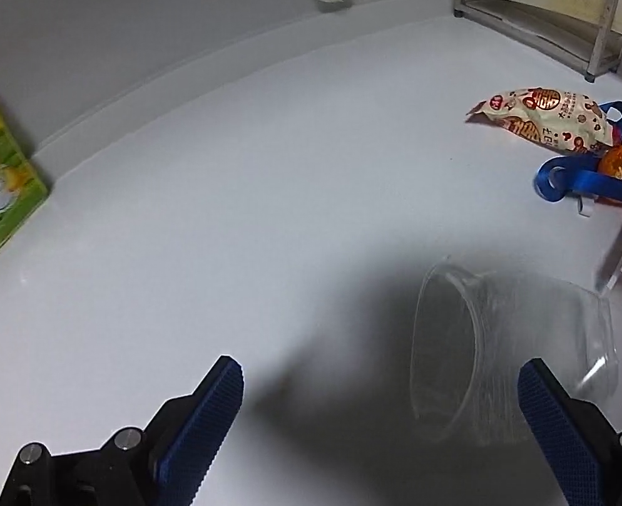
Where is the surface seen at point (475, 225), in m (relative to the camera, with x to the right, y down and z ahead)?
(0.099, -0.017, 0.216)

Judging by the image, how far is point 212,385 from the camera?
0.313 ft

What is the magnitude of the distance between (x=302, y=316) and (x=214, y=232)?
87 mm

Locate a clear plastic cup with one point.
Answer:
(499, 351)

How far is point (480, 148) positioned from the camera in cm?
25.7

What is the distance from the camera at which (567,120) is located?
0.219 m

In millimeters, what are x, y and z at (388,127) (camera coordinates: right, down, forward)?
(58, -98, 283)

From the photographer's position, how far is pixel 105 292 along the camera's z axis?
23.2 centimetres

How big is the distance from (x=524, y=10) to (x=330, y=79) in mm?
289

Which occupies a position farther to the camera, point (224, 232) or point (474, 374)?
point (224, 232)

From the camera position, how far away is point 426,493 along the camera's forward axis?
0.137 m

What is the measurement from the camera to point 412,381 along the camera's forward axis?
0.555 feet

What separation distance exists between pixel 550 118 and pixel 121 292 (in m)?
0.321

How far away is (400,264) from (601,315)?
12.1 cm

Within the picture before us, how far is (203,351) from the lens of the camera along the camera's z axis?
0.196 m

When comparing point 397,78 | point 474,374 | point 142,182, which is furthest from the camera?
point 397,78

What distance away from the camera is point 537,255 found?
0.196 meters
